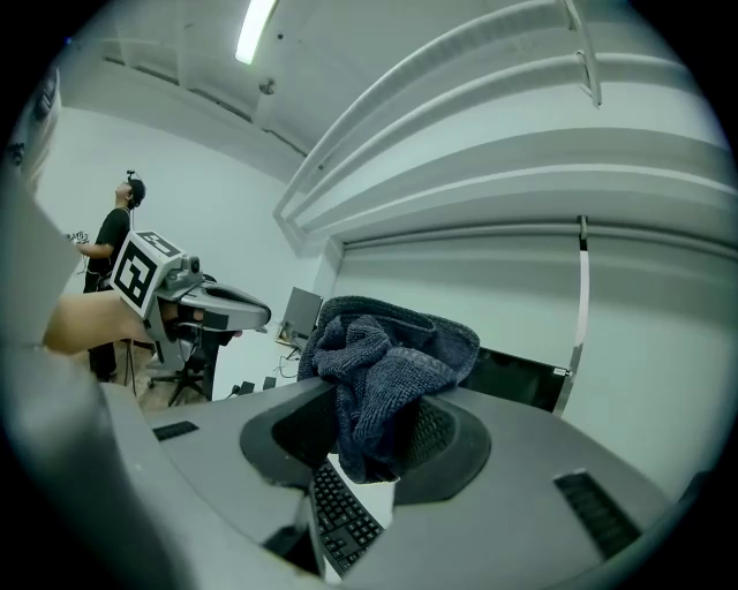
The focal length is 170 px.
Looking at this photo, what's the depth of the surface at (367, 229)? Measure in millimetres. 1302 millimetres
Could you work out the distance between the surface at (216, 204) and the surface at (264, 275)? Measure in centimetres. 105.8 centimetres
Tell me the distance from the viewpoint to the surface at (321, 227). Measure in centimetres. 193.9 centimetres
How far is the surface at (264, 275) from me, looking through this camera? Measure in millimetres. 2002 millimetres
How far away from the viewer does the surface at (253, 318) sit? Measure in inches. 7.3 inches
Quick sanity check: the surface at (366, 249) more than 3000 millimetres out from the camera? no
